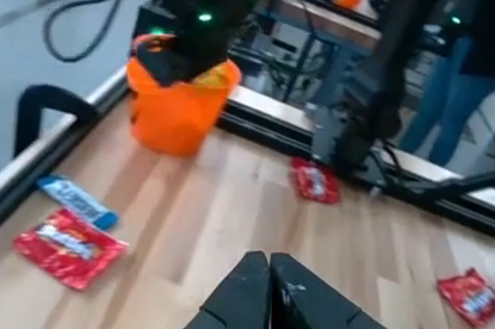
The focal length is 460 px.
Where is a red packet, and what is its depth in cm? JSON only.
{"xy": [73, 249], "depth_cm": 43.4}
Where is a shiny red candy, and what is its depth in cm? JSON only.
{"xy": [316, 184], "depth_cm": 67.1}
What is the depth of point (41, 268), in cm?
41.7
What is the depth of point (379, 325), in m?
0.07
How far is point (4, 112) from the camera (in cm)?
203.0
